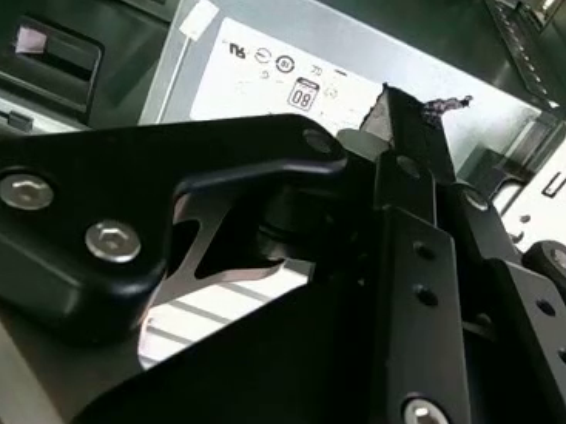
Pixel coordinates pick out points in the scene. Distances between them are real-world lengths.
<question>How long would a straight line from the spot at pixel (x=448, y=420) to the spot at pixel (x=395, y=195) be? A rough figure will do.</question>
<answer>~5 centimeters</answer>
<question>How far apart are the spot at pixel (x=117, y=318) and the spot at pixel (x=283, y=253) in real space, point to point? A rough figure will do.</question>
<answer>About 4 centimeters.</answer>
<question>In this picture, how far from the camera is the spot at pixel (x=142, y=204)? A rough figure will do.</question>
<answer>I'd estimate 8 centimeters.</answer>
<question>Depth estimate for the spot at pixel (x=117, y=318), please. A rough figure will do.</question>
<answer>Depth: 8 centimeters.</answer>
